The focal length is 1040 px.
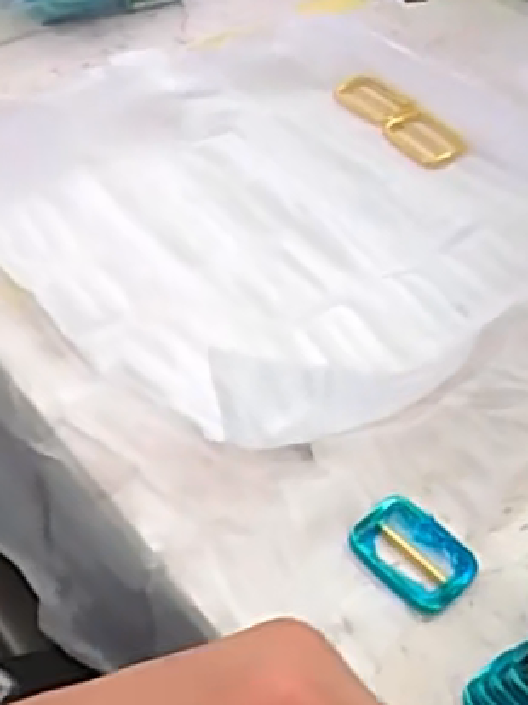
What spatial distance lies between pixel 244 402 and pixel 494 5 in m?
0.415

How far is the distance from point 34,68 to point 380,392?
329 millimetres

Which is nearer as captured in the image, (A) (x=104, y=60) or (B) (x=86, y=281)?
(B) (x=86, y=281)

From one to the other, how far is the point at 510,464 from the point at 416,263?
0.125 m

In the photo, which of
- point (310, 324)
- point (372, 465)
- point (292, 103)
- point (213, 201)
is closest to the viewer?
point (372, 465)

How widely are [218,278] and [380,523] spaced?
0.149 meters

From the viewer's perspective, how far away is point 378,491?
413mm

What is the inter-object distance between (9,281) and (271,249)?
12.0cm

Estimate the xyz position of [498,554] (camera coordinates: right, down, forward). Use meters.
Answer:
(0.089, 0.076, 0.397)

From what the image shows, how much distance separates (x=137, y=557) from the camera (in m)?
0.402

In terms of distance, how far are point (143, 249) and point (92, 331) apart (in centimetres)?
5.7

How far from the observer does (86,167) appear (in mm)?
541

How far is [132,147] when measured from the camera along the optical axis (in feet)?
1.809

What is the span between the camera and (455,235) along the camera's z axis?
0.508 meters

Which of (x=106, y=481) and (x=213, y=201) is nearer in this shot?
(x=106, y=481)

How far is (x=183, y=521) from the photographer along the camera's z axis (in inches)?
15.89

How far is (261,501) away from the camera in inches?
15.87

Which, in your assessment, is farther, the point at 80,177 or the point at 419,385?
the point at 80,177

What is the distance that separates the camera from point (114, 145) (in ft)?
1.798

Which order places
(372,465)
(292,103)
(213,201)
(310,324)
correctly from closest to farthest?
(372,465)
(310,324)
(213,201)
(292,103)

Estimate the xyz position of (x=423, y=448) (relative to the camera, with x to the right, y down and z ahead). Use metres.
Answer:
(0.064, 0.038, 0.419)

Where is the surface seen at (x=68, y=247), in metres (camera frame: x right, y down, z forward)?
(-0.090, -0.049, 0.493)

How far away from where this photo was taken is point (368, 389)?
415 millimetres
